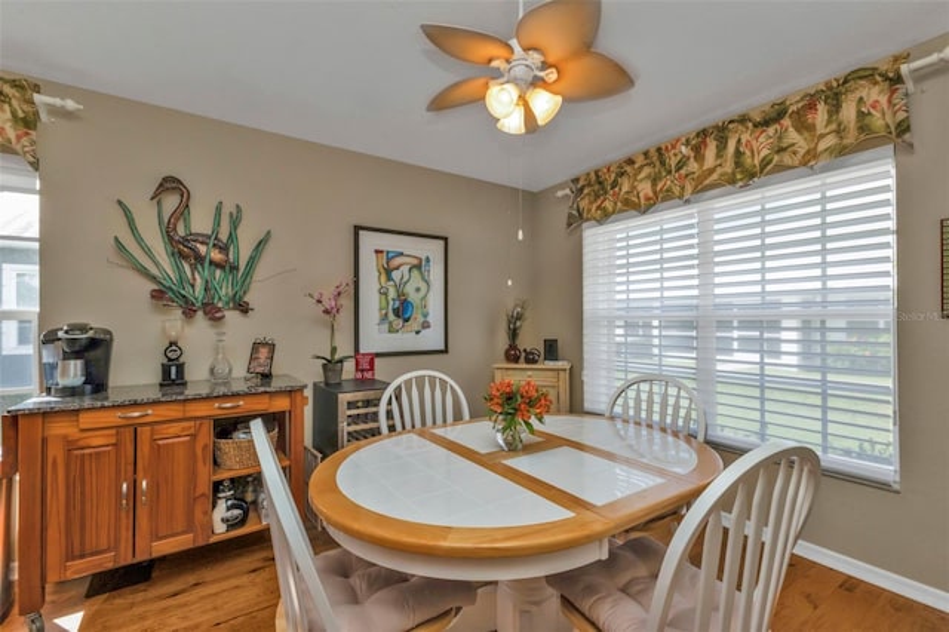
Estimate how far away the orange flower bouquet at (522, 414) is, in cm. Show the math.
Edges: (515, 379), (515, 450)
True size ≈ 26.9 cm
Apparent size = 450 − 379 = 71 px
Focal length ≈ 430 px
Depth = focal length × true size / apparent size = 430 × 26.9 / 71 = 162.9 cm
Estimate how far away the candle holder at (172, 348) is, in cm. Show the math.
Edges: (173, 318), (173, 385)
True size ≈ 37.2 cm
Apparent size = 385 − 318 = 67 px
Depth = focal length × true size / apparent size = 430 × 37.2 / 67 = 238.7 cm
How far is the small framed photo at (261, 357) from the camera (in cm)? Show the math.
Edges: (264, 337), (259, 376)
True size ≈ 23.5 cm
Apparent size = √((264 − 259)² + (376 − 337)²) = 39 px
Depth = focal length × true size / apparent size = 430 × 23.5 / 39 = 259.1 cm
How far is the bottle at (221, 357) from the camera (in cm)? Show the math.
Edges: (220, 330), (220, 382)
True size ≈ 30.5 cm
Apparent size = 382 − 330 = 52 px
Depth = focal length × true size / apparent size = 430 × 30.5 / 52 = 252.2 cm
